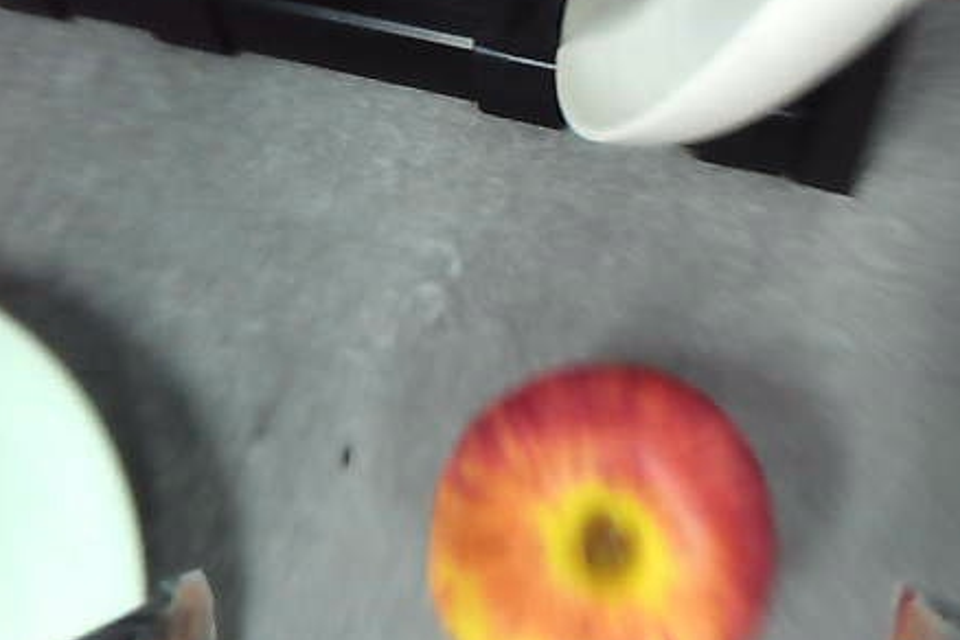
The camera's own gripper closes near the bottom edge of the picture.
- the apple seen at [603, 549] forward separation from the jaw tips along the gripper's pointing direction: 4cm
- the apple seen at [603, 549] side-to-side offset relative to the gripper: right by 1cm
